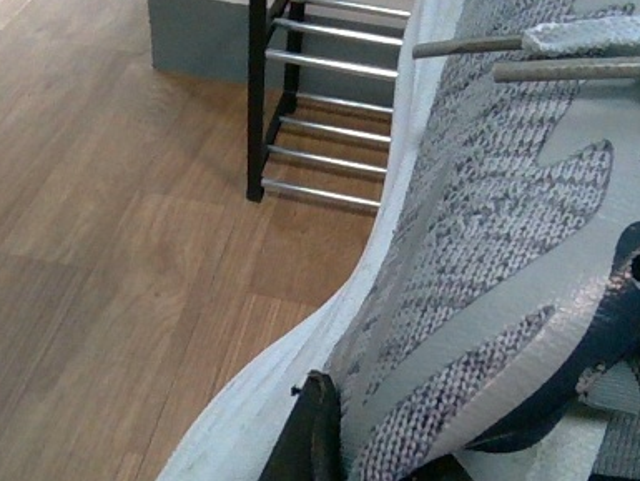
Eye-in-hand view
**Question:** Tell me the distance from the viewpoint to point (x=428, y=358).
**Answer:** approx. 7.2 cm

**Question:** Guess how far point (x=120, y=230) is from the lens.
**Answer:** approx. 77.1 cm

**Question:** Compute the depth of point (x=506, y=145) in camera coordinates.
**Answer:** approx. 8.5 cm

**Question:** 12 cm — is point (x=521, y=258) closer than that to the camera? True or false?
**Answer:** true

